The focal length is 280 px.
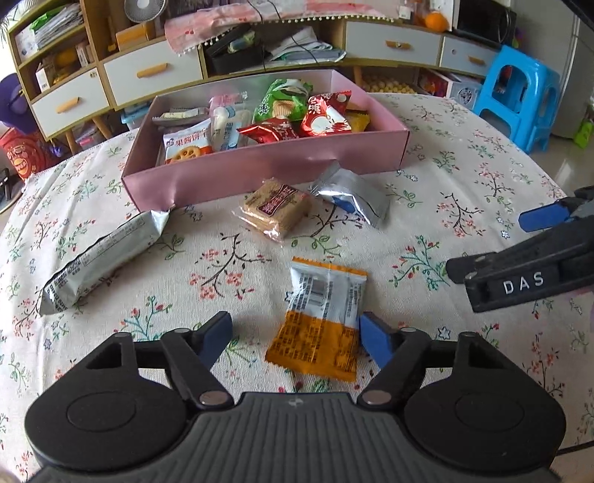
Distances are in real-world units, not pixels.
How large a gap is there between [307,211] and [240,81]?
233 mm

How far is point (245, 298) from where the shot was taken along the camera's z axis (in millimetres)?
169

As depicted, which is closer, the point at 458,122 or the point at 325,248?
the point at 325,248

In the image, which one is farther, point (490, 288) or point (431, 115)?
point (431, 115)

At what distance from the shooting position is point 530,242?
0.104 meters

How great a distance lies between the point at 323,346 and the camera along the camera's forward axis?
0.461ft

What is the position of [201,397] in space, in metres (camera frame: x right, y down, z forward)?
(-0.023, 0.036, 0.060)

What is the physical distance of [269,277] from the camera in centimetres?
17.8

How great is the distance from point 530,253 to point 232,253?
18.5cm

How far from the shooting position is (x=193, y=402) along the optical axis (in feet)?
0.191

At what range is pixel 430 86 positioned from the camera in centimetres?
113.0

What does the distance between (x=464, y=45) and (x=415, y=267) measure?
1371 mm

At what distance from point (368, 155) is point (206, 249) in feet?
0.518

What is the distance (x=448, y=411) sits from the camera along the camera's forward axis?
49mm

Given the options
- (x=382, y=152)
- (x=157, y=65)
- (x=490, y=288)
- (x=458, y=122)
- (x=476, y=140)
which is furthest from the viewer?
(x=157, y=65)

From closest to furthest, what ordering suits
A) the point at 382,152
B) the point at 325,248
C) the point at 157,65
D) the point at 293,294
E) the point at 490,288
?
the point at 490,288 < the point at 293,294 < the point at 325,248 < the point at 382,152 < the point at 157,65

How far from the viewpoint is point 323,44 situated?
84.2 cm

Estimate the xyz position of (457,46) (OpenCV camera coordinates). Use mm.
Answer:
(752, -950, 836)

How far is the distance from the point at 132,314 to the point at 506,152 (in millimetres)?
466

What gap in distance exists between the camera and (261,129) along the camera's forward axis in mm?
225

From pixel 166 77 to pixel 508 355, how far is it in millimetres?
1139

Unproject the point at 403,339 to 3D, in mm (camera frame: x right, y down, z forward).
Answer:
(43, 34, 99)

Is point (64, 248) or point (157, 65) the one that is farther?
point (157, 65)
